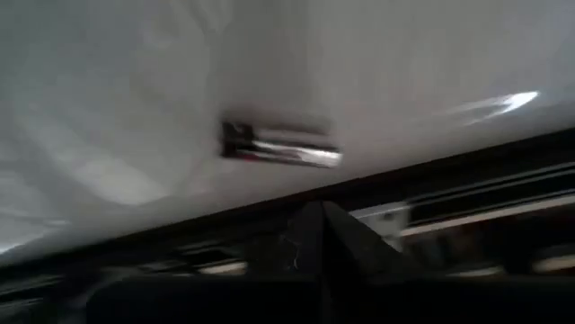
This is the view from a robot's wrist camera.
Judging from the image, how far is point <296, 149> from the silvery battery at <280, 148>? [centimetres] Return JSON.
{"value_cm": 0.8}
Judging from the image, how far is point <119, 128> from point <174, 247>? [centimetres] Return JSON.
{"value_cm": 10.7}
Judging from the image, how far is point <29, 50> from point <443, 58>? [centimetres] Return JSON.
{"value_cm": 12.4}
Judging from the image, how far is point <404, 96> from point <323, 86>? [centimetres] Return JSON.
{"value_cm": 3.5}
